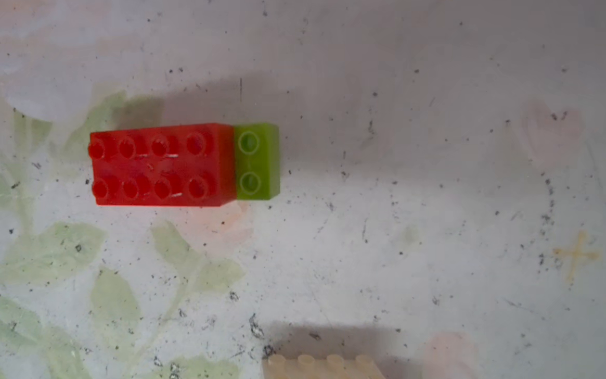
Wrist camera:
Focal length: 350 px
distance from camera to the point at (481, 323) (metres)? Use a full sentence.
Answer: From the viewpoint of this photo, the point at (481, 323) is 0.217m away.
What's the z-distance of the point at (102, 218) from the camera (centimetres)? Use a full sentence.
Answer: From where the picture was taken, the point at (102, 218) is about 16.6cm away.
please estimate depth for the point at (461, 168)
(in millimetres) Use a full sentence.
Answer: The point at (461, 168) sits 203mm from the camera.
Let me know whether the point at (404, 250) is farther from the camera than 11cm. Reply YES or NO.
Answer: YES
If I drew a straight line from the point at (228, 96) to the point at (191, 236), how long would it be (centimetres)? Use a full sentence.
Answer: From the point at (228, 96) to the point at (191, 236) it is 7.0cm.
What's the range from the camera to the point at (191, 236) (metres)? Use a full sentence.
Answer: Measured from the camera, the point at (191, 236) is 0.177m away.
